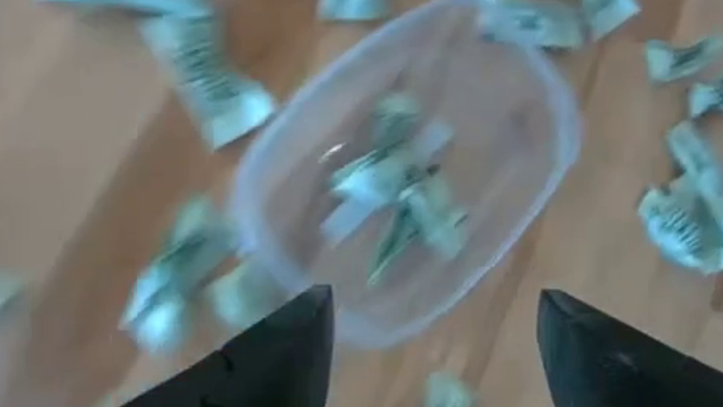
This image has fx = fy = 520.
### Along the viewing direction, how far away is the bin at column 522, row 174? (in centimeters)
26.7

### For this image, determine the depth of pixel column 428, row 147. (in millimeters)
253

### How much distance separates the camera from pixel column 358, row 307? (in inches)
9.2

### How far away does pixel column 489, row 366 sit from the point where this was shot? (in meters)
0.246

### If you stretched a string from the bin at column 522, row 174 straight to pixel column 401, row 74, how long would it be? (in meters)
0.081

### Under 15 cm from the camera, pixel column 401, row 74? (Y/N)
N

